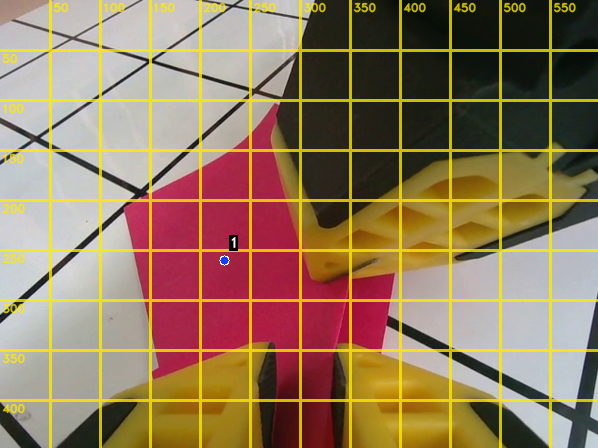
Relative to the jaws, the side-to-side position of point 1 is 3.1 cm to the left.
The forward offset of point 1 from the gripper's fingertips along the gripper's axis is 5.8 cm.
